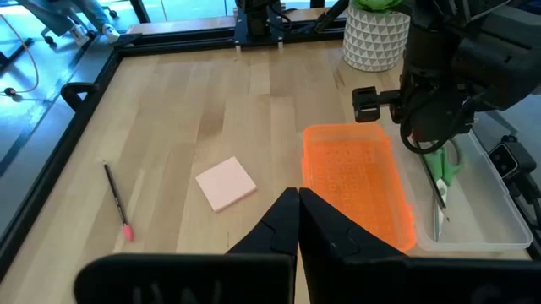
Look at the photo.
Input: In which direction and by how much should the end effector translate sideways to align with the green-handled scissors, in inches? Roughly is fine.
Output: right: 10 inches
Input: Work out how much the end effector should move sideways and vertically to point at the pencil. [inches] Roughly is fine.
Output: left: 9 inches and down: 8 inches
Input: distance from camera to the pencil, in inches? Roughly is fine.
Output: 16 inches
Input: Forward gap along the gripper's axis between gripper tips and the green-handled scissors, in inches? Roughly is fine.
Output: 12 inches
